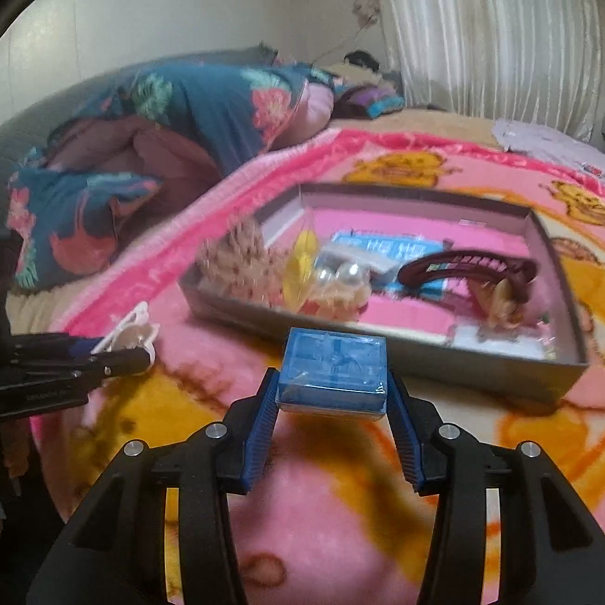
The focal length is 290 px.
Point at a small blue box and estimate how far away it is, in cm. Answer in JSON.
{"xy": [333, 373], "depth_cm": 10.2}
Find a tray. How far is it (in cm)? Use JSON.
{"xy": [498, 366], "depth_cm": 13.4}
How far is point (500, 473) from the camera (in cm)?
6.0
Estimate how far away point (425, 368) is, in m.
0.157
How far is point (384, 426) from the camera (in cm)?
14.8
